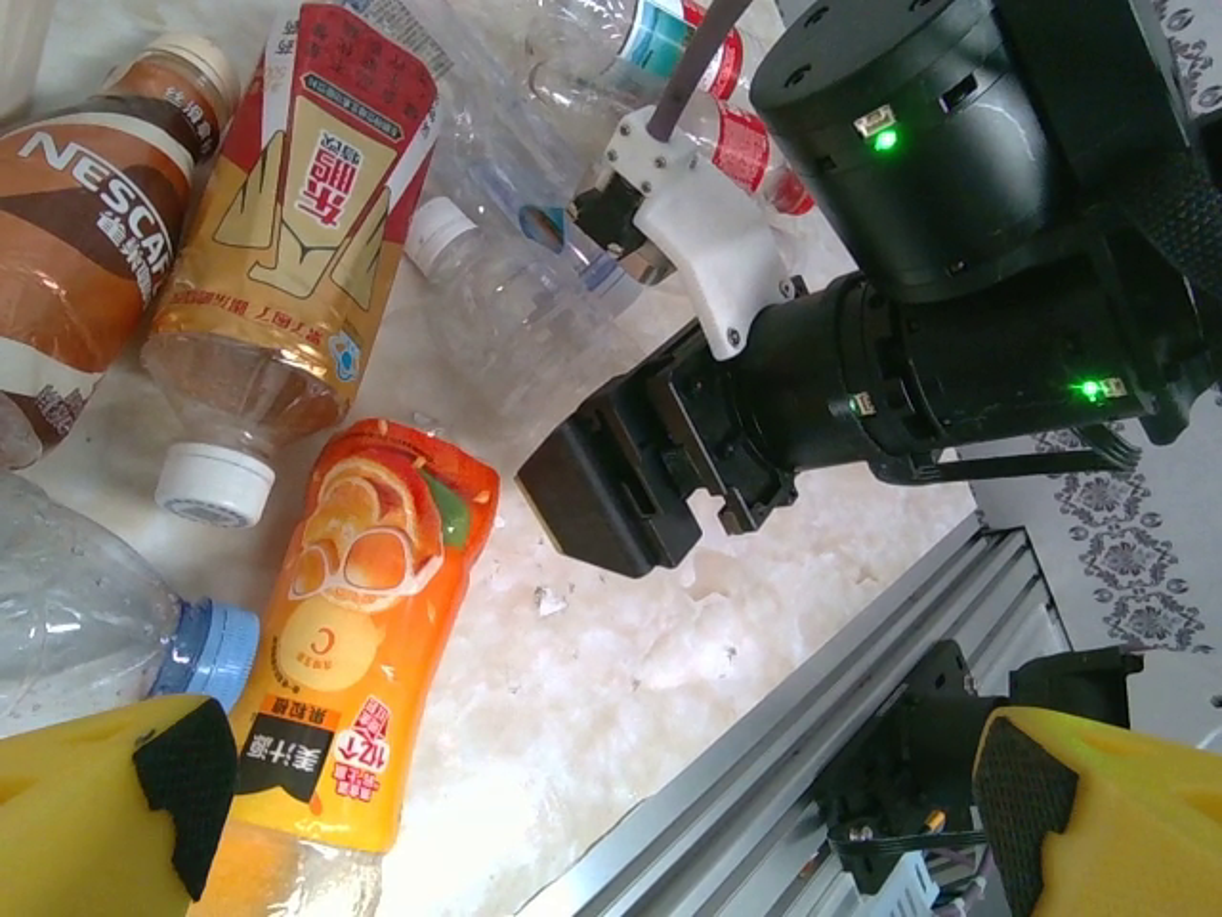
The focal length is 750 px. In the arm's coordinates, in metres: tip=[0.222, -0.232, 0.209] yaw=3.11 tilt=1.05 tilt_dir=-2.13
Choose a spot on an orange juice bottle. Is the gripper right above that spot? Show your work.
Orange juice bottle: pixel (354, 650)
Going straight down, the gripper lands at: (245, 754)
Error right in the picture ≈ 0.023 m
Error up in the picture ≈ 0.028 m
Picture right, in the arm's axes = (cos(yaw), sin(yaw)) = (cos(3.11), sin(3.11)) = (-1.000, 0.032)
Picture up, in the arm's axes = (-sin(yaw), cos(yaw)) = (-0.032, -1.000)
Move = error right × picture right + error up × picture up = 0.023 × (-1.000, 0.032) + 0.028 × (-0.032, -1.000) = (-0.024, -0.027) m
Target = tip + move = (0.222, -0.232) + (-0.024, -0.027) = (0.198, -0.259) m
Distance to move = √((-0.024)² + (-0.027)²) = 0.036 m
Lined up (within 0.02 m)? 0.036 ≥ 0.02, so no
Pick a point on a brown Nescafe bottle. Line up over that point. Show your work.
Brown Nescafe bottle: pixel (86, 232)
Going straight down, the gripper lands at: (245, 754)
Error right in the picture ≈ -0.066 m
Error up in the picture ≈ 0.128 m
Picture right, in the arm's axes = (cos(yaw), sin(yaw)) = (cos(3.11), sin(3.11)) = (-1.000, 0.032)
Picture up, in the arm's axes = (-sin(yaw), cos(yaw)) = (-0.032, -1.000)
Move = error right × picture right + error up × picture up = -0.066 × (-1.000, 0.032) + 0.128 × (-0.032, -1.000) = (0.062, -0.130) m
Target = tip + move = (0.222, -0.232) + (0.062, -0.130) = (0.284, -0.362) m
Distance to move = √(0.062² + (-0.130)²) = 0.144 m
Already lined up (within 0.02 m)? 0.144 ≥ 0.02, so no
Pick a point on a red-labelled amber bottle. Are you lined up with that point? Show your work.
Red-labelled amber bottle: pixel (285, 249)
Going straight down, the gripper lands at: (245, 754)
Error right in the picture ≈ -0.019 m, after correcting for the viewing angle (in raw pixels, the point is right of the landing spot)
Error up in the picture ≈ 0.142 m
Picture right, in the arm's axes = (cos(yaw), sin(yaw)) = (cos(3.11), sin(3.11)) = (-1.000, 0.032)
Picture up, in the arm's axes = (-sin(yaw), cos(yaw)) = (-0.032, -1.000)
Move = error right × picture right + error up × picture up = -0.019 × (-1.000, 0.032) + 0.142 × (-0.032, -1.000) = (0.014, -0.143) m
Target = tip + move = (0.222, -0.232) + (0.014, -0.143) = (0.236, -0.375) m
Distance to move = √(0.014² + (-0.143)²) = 0.144 m
Lined up (within 0.02 m)? 0.144 ≥ 0.02, so no
